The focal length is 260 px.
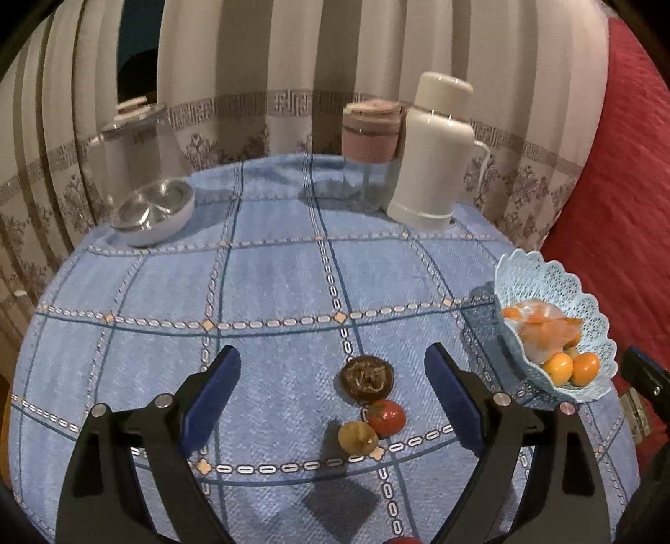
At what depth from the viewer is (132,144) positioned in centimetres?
22.9

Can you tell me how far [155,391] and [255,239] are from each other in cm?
22.2

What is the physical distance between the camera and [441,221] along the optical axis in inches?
15.11

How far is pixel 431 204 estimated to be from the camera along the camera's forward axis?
363mm

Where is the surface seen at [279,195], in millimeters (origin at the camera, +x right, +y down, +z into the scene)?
(-90, -139, 422)

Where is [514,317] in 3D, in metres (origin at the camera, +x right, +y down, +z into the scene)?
(0.161, 0.037, 0.185)

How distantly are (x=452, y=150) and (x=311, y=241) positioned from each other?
23.7 cm

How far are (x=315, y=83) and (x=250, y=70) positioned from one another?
5.33 inches

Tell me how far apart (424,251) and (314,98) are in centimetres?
37.9

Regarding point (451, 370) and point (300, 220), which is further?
point (300, 220)

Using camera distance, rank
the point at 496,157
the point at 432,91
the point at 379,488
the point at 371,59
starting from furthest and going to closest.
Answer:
the point at 496,157, the point at 371,59, the point at 432,91, the point at 379,488

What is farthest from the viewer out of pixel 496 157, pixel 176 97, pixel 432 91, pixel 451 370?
pixel 496 157

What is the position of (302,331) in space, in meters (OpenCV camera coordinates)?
(-0.028, 0.050, 0.231)

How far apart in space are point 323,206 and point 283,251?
0.444 feet

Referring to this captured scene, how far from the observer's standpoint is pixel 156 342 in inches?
7.78

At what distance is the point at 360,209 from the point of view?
0.42m

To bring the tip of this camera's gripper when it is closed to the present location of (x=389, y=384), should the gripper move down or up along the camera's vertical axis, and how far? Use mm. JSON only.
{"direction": "down", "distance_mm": 48}

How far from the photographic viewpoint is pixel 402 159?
34.6cm

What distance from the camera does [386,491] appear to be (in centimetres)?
13.1

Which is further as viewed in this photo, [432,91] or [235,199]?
[235,199]

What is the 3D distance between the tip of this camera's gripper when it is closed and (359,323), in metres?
0.12

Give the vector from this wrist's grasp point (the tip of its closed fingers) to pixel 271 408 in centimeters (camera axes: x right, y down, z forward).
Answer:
(-4.6, 6.7, 4.6)

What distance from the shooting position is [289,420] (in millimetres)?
171

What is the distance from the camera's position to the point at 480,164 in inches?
20.57

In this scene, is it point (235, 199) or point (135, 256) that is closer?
point (135, 256)

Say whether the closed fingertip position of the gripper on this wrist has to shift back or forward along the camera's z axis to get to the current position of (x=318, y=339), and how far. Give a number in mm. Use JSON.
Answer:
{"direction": "forward", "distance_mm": 96}

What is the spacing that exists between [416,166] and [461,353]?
261 mm
